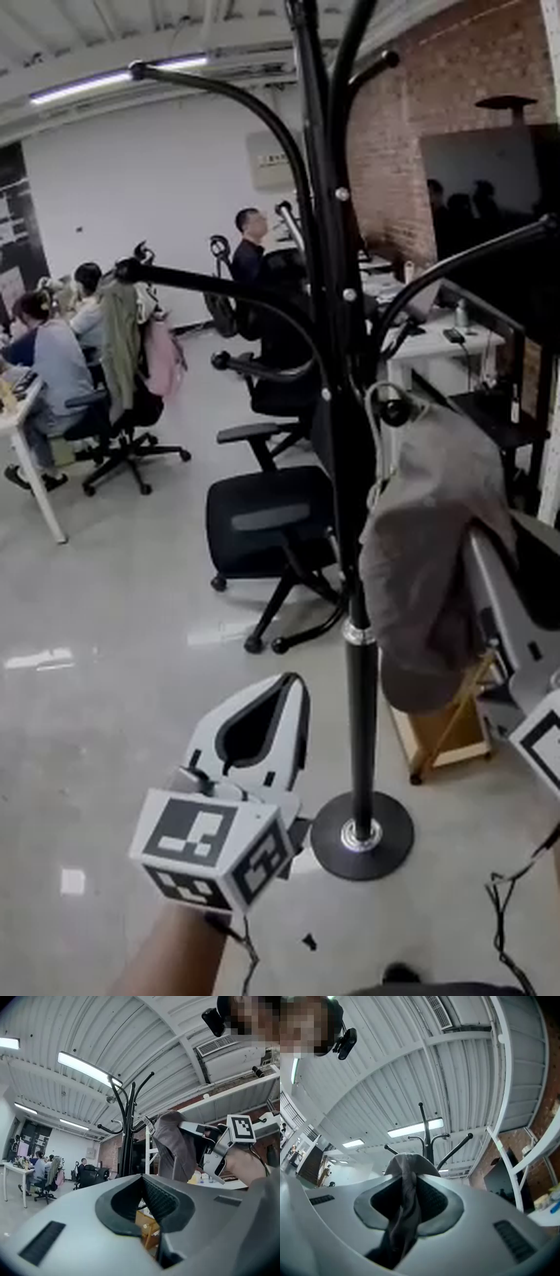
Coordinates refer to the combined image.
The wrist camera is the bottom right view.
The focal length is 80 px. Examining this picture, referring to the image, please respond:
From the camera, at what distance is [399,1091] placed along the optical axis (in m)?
1.457

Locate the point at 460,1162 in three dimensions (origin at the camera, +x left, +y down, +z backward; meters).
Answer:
(-1.841, 1.207, -3.482)

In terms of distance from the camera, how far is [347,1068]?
958 millimetres

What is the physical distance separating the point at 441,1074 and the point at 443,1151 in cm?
237.7

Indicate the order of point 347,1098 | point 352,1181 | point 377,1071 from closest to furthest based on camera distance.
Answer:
point 377,1071, point 347,1098, point 352,1181

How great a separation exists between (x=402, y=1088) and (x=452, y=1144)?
219.3 centimetres

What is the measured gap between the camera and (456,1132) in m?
2.214

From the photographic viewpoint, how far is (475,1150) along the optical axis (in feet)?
9.141

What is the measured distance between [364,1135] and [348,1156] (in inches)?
96.65

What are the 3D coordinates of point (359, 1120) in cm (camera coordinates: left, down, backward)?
(174.2, -45.5, -199.6)

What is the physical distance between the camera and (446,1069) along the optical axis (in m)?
1.158

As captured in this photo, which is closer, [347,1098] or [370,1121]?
[347,1098]

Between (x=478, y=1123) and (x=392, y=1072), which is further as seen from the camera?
(x=478, y=1123)

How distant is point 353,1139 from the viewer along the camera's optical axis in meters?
2.655

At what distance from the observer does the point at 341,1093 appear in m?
1.186

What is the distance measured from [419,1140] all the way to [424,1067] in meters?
1.796

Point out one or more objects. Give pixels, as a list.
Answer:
- cloth (403,1215)

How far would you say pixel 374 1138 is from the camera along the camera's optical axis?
8.452ft
